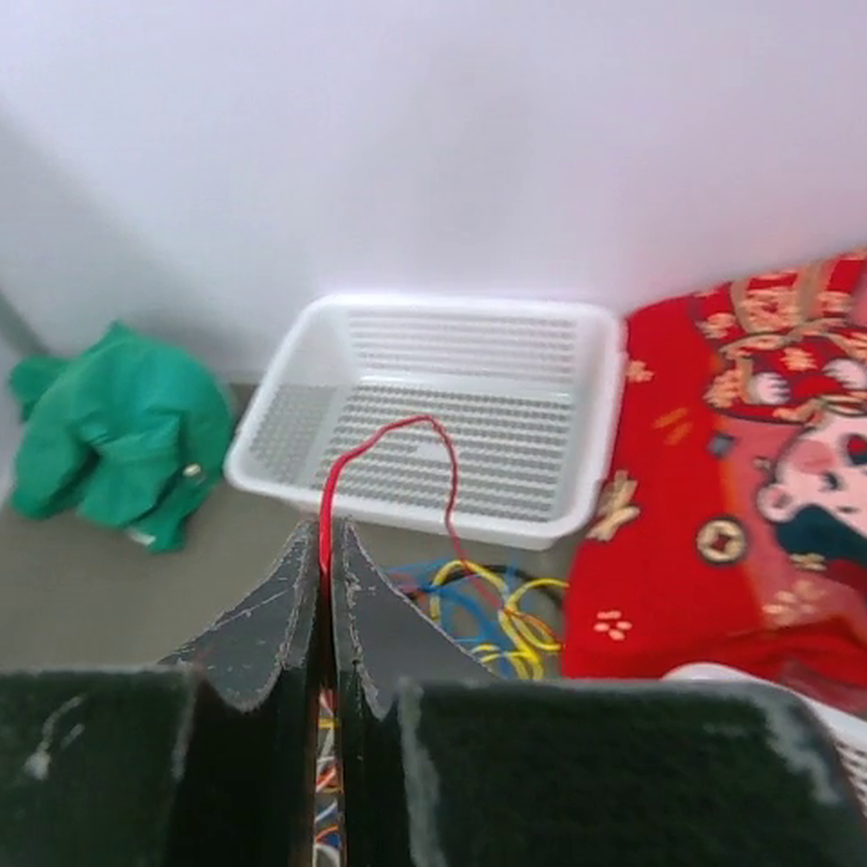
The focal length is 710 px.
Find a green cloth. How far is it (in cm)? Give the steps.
Position in the image: (125, 419)
Edges: (89, 519), (140, 334)
Size in the image = sqrt((140 - 89)^2 + (519 - 334)^2) = 192 px
True size: about 21.5 cm
Depth = focal length * true size / size in the image = 710 * 21.5 / 192 = 79.5 cm
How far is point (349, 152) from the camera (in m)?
0.654
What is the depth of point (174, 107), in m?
0.660
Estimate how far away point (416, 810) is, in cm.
3.3
